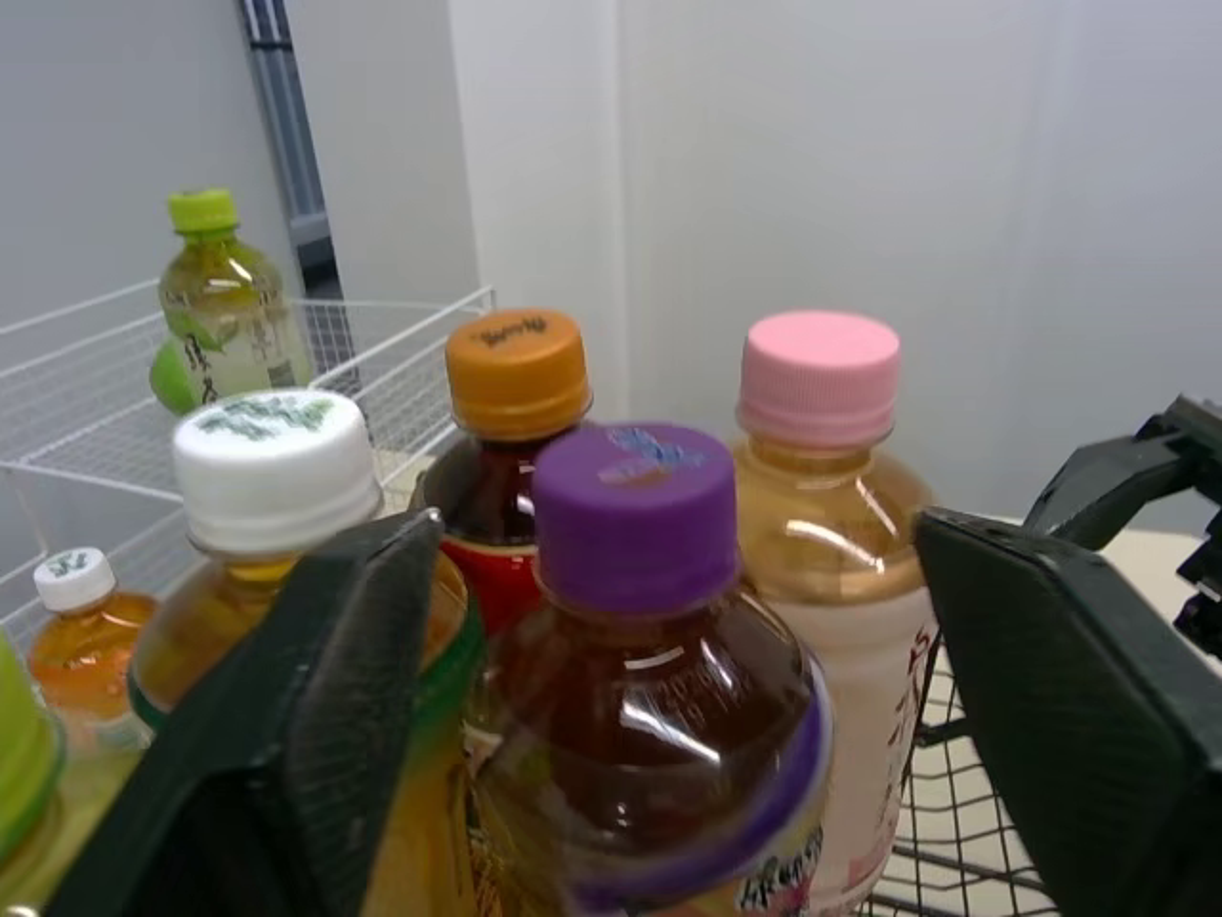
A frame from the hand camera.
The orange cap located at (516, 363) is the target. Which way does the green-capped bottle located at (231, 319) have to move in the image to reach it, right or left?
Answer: right
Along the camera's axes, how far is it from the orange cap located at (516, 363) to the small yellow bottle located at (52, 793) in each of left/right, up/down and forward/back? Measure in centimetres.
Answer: 6.3 to the left / 7.0 down / 4.8 back
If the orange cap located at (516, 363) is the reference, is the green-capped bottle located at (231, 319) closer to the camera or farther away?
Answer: farther
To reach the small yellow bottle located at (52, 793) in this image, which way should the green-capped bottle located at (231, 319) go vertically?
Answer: down
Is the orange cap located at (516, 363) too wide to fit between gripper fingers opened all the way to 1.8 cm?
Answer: Yes.
